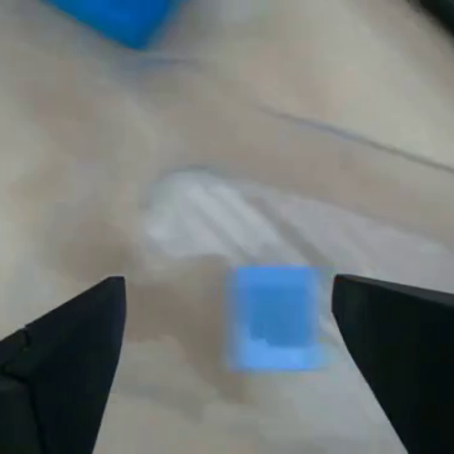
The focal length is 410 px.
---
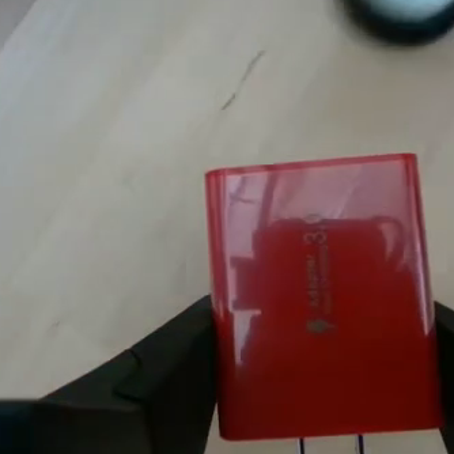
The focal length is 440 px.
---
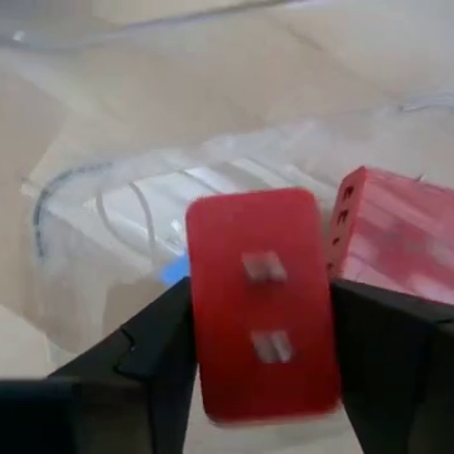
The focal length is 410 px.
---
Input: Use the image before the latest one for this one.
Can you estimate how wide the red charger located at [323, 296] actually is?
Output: 4.4 centimeters
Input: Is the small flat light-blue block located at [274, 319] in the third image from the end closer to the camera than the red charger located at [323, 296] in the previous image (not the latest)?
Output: No
